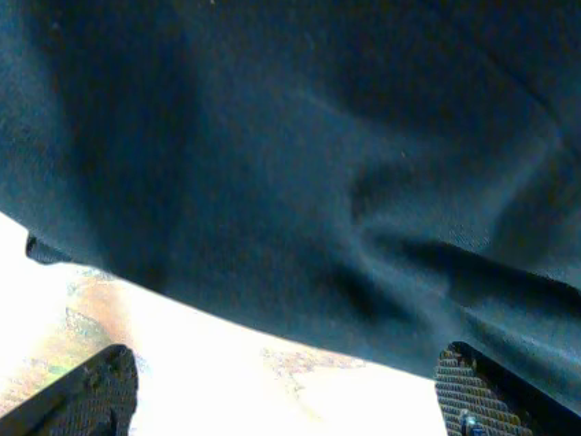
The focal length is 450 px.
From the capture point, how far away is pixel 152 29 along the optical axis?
85 millimetres

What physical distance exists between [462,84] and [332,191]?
3.8cm

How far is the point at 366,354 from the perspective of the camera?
14.8 cm

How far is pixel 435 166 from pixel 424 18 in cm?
3.4

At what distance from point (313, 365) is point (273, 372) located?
14mm

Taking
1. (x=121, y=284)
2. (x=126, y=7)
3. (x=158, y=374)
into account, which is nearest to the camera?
(x=126, y=7)

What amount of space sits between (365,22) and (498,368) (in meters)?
0.07

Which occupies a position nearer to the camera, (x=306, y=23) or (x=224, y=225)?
(x=306, y=23)

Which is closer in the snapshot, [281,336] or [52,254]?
[52,254]

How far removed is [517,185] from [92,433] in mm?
110

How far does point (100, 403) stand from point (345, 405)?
12.1 centimetres

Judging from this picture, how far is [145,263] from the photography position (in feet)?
0.39

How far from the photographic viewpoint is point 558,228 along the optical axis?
122mm

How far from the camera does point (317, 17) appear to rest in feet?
0.28

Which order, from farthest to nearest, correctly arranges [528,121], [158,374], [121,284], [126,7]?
[158,374] > [121,284] > [528,121] > [126,7]

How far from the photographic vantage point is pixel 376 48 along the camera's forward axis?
3.59 inches

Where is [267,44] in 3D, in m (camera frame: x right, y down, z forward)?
(-0.005, -0.035, 0.089)

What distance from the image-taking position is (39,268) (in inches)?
4.66

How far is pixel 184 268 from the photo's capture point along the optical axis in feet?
0.40

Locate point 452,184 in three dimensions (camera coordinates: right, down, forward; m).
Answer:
(0.040, -0.008, 0.111)

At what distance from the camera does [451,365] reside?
0.09 metres

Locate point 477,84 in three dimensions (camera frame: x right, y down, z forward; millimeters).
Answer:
(42, -30, 98)
